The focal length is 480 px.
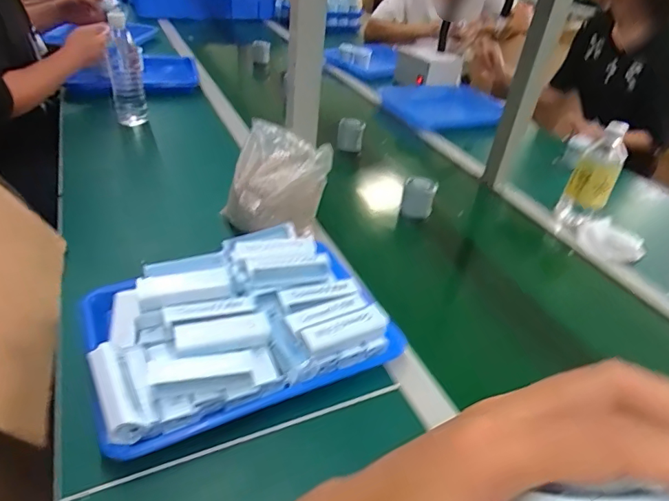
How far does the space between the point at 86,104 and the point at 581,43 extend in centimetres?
144.8

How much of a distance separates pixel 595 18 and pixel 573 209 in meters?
0.88

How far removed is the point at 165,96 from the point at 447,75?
32.30 inches

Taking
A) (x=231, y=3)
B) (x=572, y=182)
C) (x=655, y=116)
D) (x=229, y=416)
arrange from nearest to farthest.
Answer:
1. (x=229, y=416)
2. (x=572, y=182)
3. (x=655, y=116)
4. (x=231, y=3)

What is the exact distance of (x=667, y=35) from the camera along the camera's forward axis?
4.089 ft

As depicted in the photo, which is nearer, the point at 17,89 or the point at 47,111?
the point at 17,89

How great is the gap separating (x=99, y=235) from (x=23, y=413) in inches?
40.84

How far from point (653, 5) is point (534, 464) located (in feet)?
4.85

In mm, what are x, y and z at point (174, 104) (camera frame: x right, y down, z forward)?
(-429, -390, 1278)

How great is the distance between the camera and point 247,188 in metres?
0.70

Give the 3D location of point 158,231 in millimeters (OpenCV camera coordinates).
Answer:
(-540, -58, 1463)

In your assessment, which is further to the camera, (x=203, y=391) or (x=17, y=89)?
(x=17, y=89)

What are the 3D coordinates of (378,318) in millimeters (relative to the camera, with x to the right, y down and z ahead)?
(51, 79, 558)

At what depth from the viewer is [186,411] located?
47.3 centimetres

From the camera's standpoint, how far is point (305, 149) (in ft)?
2.33

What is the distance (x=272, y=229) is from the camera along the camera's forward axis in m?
0.68

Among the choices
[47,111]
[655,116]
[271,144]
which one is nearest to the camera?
[271,144]

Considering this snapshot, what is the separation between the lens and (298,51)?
654 mm

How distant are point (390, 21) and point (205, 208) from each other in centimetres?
115.6

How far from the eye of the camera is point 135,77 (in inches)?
41.21

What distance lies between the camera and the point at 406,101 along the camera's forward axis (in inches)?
54.80

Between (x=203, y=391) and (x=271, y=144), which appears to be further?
(x=271, y=144)

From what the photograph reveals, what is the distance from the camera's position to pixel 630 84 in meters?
1.36
